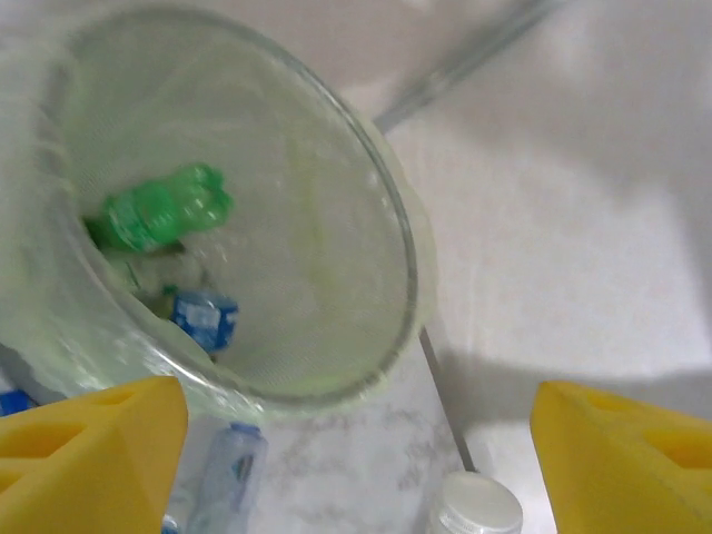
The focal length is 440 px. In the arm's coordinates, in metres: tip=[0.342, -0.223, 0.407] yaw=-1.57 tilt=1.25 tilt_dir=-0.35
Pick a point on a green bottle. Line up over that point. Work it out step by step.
Green bottle: pixel (147, 217)
Going straight down, the gripper lands: left of the image
Error right in the image: about 0.010 m
Error up in the image: about 0.218 m
Image right, in the arm's axes = (cos(yaw), sin(yaw)) = (cos(-1.57), sin(-1.57)) = (0.001, -1.000)
Image up, in the arm's axes = (-sin(yaw), cos(yaw)) = (1.000, 0.001)
Move = error right * image right + error up * image up = 0.010 * (0.001, -1.000) + 0.218 * (1.000, 0.001) = (0.218, -0.010) m
Goal = tip + move = (0.342, -0.223) + (0.218, -0.010) = (0.560, -0.233) m
Length of the move = sqrt(0.218^2 + (-0.010)^2) = 0.218 m
Already lined up (within 0.02 m)? 0.218 >= 0.02, so no
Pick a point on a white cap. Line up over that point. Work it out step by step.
White cap: pixel (475, 505)
Going straight down, the gripper lands: left of the image
Error right in the image: about 0.134 m
Error up in the image: about -0.009 m
Image right, in the arm's axes = (cos(yaw), sin(yaw)) = (cos(-1.57), sin(-1.57)) = (0.001, -1.000)
Image up, in the arm's axes = (-sin(yaw), cos(yaw)) = (1.000, 0.001)
Move = error right * image right + error up * image up = 0.134 * (0.001, -1.000) + (-0.009) * (1.000, 0.001) = (-0.009, -0.134) m
Goal = tip + move = (0.342, -0.223) + (-0.009, -0.134) = (0.333, -0.357) m
Length of the move = sqrt((-0.009)^2 + (-0.134)^2) = 0.134 m
Already lined up (within 0.02 m)? 0.134 >= 0.02, so no
